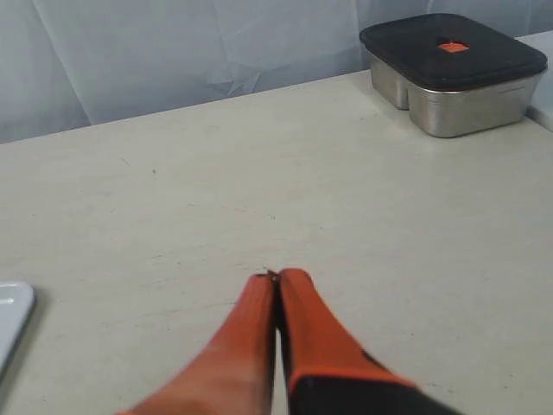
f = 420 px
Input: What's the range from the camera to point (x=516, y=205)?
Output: roughly 14.9 inches
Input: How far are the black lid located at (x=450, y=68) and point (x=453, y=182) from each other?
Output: roughly 4.9 inches
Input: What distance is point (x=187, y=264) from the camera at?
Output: roughly 14.7 inches
